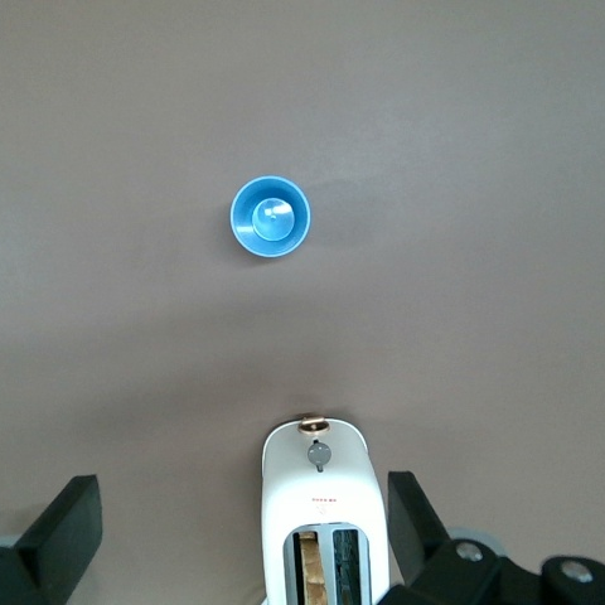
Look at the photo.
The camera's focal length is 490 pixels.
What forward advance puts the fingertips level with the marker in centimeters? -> not in frame
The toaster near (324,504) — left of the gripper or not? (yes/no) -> no
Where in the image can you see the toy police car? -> not in the image
